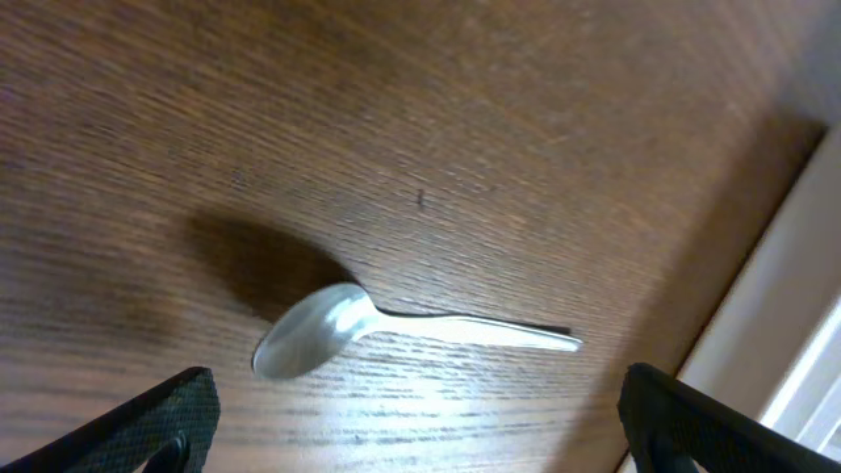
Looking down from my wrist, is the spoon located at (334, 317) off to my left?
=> yep
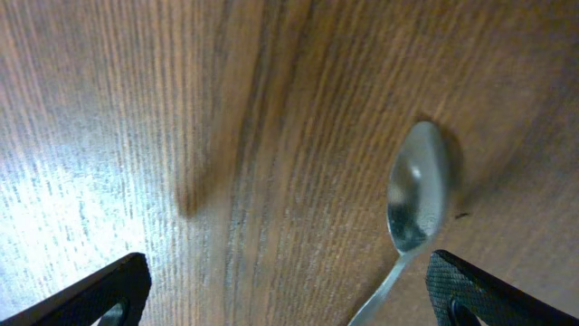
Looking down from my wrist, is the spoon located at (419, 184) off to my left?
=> nope
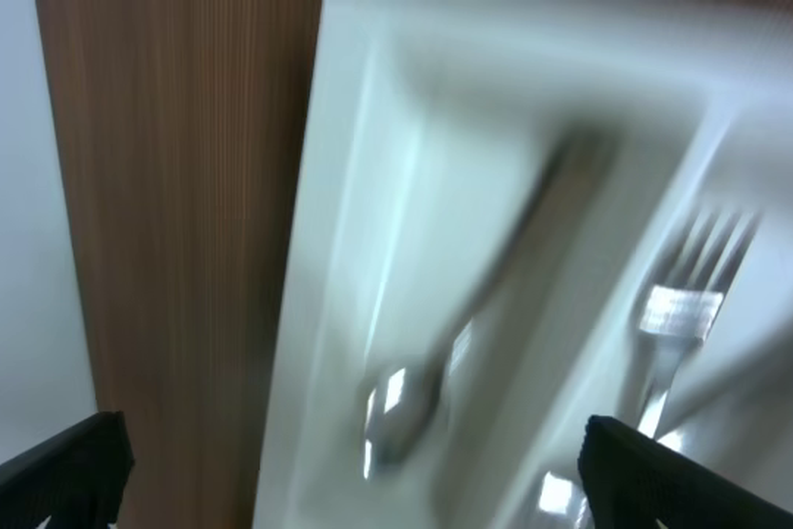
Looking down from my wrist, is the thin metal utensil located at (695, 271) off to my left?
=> nope
